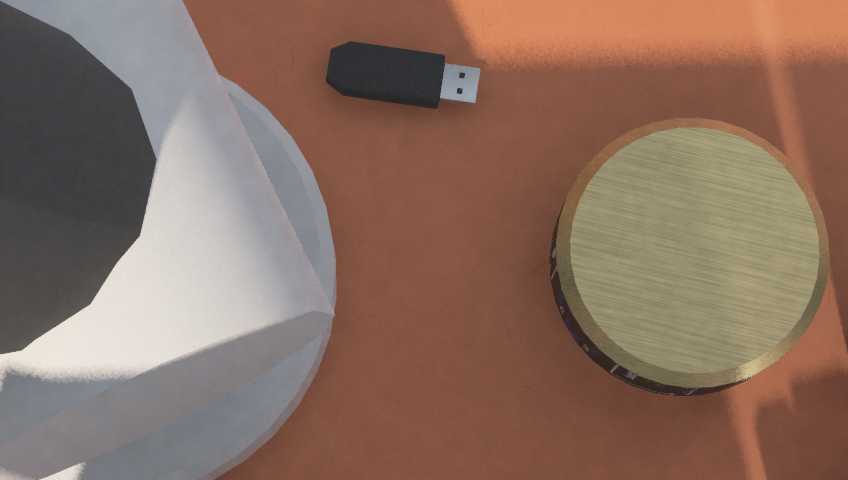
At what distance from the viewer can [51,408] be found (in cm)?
45.9

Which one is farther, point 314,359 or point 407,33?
point 407,33

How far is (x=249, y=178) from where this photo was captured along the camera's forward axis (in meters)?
0.498

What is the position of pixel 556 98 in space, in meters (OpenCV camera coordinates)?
(0.044, -0.047, 0.667)

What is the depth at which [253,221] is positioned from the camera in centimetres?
49.1

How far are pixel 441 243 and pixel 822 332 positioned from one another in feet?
0.415

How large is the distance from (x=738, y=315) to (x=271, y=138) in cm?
15.4

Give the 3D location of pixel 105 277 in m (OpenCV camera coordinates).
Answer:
(-0.073, 0.009, 0.461)

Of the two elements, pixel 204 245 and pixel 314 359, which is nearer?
pixel 204 245

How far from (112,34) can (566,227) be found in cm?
19.0

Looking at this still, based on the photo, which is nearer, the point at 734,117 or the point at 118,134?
the point at 118,134

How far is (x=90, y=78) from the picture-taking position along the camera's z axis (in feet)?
1.478

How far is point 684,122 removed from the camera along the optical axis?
632mm

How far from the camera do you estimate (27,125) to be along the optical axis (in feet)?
1.305

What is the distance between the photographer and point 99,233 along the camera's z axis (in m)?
0.443

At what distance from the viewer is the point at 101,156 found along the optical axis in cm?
44.0

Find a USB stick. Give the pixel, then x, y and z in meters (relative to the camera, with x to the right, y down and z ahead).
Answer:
[400,76], at (-0.008, -0.053, 0.657)

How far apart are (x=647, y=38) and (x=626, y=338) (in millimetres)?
111
